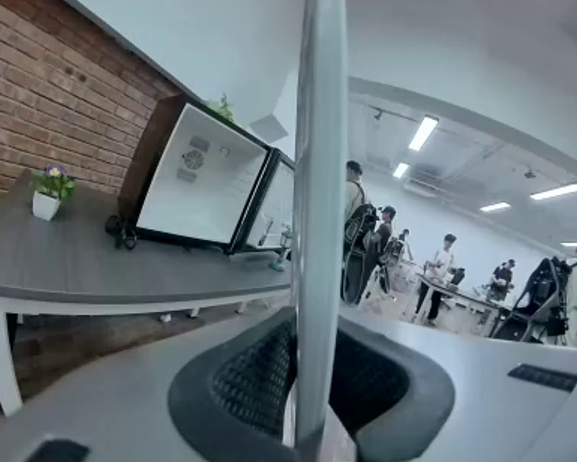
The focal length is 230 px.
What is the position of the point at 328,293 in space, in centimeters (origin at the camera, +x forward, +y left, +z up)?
(6.7, -1.2, -1.9)

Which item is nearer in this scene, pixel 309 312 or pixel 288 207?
pixel 309 312

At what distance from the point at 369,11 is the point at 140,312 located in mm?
2435

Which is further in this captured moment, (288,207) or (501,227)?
(501,227)

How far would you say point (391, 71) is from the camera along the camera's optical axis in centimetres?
131.3

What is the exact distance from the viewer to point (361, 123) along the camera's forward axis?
151.41 inches

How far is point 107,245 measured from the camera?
1.702 feet

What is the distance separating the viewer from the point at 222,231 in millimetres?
917

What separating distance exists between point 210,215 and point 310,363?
1008mm

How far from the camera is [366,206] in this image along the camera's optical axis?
1.881 meters

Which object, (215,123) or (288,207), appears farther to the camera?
(288,207)

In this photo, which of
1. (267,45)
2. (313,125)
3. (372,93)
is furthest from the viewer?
(372,93)

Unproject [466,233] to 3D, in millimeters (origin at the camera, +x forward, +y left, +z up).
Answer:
(4144, -3864, -161)

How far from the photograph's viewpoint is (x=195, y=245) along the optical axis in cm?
81.2

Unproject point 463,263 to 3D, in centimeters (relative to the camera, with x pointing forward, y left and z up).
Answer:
(414.0, -374.8, -80.6)

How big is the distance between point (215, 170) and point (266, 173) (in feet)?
0.835

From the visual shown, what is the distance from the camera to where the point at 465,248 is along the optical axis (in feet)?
13.603

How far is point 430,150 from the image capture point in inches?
148.89

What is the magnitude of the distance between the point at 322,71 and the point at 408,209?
5.259 meters

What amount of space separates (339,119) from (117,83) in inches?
49.53

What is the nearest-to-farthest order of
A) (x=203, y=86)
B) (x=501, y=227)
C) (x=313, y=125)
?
(x=313, y=125) → (x=203, y=86) → (x=501, y=227)

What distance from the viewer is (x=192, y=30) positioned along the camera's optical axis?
2.693 feet

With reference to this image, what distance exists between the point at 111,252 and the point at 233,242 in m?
0.467
